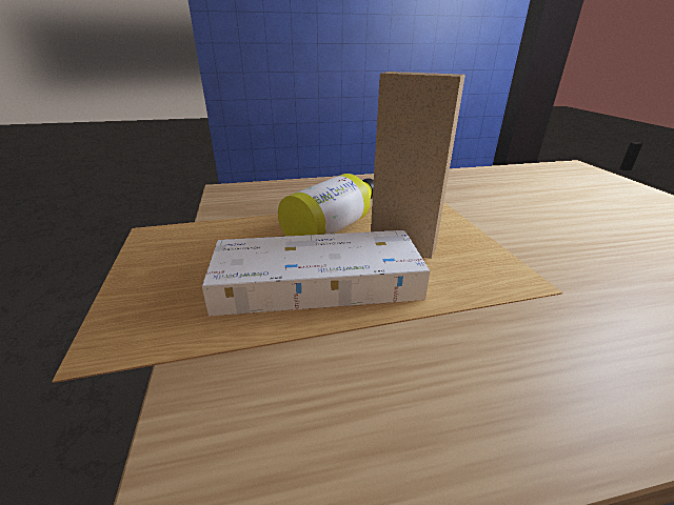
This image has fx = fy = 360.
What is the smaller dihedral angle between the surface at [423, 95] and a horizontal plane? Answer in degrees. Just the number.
90
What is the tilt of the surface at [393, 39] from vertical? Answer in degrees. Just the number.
0
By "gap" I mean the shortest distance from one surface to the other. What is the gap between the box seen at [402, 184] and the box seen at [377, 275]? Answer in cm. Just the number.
0.9
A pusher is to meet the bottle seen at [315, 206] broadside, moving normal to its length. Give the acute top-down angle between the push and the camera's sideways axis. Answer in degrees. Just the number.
39
